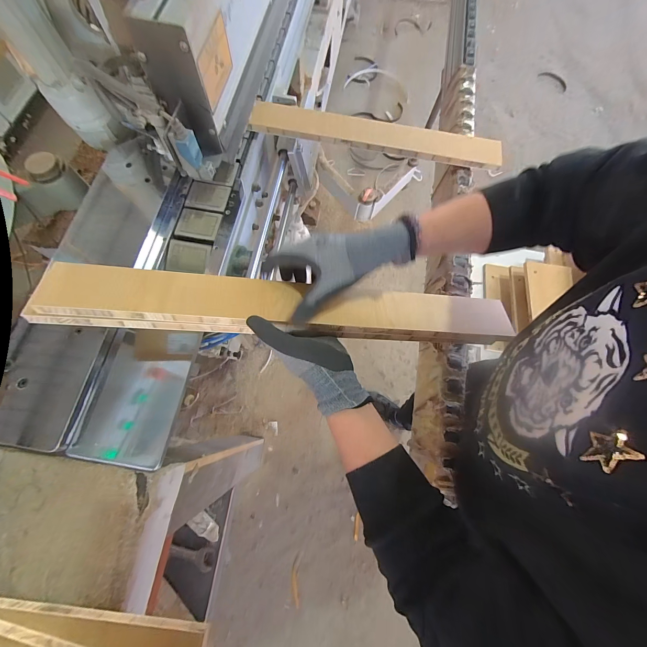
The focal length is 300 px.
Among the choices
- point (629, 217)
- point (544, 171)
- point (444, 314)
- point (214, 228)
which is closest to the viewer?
point (629, 217)

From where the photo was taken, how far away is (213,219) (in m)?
0.56

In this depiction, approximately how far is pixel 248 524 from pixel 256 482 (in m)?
0.16

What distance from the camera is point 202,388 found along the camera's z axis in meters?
1.35

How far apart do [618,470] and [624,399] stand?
0.143ft

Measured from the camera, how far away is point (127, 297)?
1.188 ft

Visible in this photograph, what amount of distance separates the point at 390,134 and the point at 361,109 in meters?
1.73

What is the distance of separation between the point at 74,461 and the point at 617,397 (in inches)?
23.60

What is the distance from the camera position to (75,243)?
0.76m

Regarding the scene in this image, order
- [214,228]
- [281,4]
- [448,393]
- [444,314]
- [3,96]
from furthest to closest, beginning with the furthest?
[3,96]
[281,4]
[214,228]
[448,393]
[444,314]

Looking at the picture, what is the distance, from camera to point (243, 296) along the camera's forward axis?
0.39 meters

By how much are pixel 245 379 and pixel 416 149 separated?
3.519 feet

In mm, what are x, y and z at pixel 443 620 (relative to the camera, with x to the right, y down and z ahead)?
(90, 222, 224)

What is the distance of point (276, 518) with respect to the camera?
1.25 metres

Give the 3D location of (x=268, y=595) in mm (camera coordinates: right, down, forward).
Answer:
(-216, 1076, 1183)

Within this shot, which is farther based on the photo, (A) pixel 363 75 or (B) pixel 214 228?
(A) pixel 363 75

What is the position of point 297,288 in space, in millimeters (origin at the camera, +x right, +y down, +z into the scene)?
(-37, -49, 424)

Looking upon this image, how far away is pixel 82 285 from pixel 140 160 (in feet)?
1.28

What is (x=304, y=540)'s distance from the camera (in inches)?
49.43

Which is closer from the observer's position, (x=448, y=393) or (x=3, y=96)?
(x=448, y=393)

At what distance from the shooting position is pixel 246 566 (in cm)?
117.8

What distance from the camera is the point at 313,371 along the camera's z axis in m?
0.35
